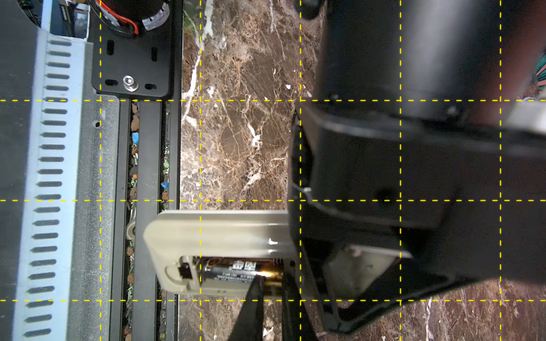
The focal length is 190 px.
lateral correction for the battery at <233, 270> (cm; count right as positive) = -1.8
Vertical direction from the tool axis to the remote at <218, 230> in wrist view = up
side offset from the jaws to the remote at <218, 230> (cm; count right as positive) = -2.4
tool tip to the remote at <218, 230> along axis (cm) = 0.9
